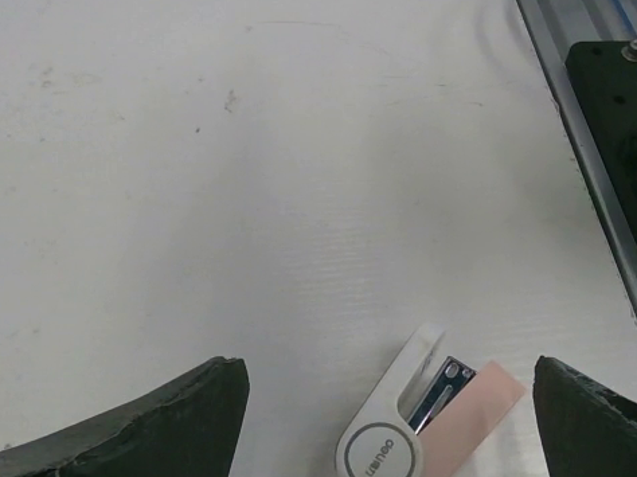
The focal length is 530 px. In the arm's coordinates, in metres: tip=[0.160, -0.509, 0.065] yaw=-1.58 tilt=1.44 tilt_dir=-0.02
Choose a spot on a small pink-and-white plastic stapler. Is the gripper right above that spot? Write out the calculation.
Small pink-and-white plastic stapler: at (393, 450)
Where the gripper would land: (384, 395)
Offset right in the image ≈ 0.003 m
Offset up in the image ≈ -0.018 m
Image right, in the arm's axes = (cos(yaw), sin(yaw)) = (cos(-1.58), sin(-1.58)) = (-0.009, -1.000)
Image up, in the arm's axes = (-sin(yaw), cos(yaw)) = (1.000, -0.009)
Move = offset right × image right + offset up × image up = 0.003 × (-0.009, -1.000) + (-0.018) × (1.000, -0.009) = (-0.018, -0.003) m
Target = tip + move = (0.160, -0.509) + (-0.018, -0.003) = (0.142, -0.512) m
Distance to move = √((-0.018)² + (-0.003)²) = 0.018 m
Lined up (within 0.02 m)? 0.018 < 0.02, so yes
